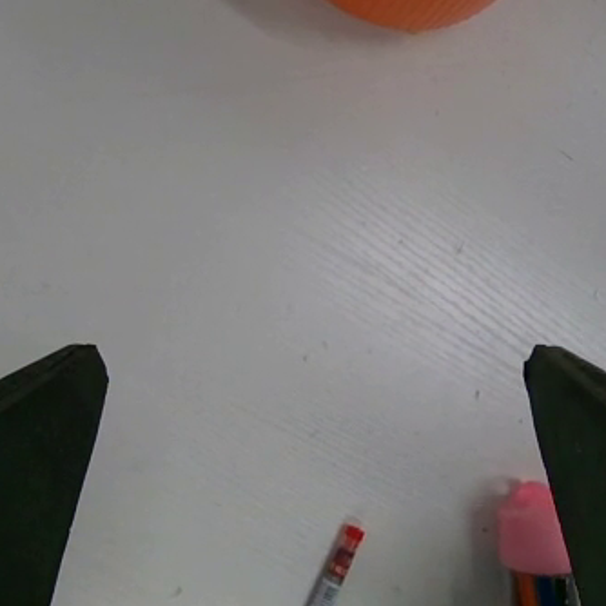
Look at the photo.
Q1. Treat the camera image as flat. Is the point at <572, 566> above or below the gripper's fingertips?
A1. below

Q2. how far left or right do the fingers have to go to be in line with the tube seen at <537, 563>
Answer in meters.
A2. 0.105 right

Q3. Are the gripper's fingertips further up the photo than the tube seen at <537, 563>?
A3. yes

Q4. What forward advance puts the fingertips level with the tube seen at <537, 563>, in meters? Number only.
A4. 0.033

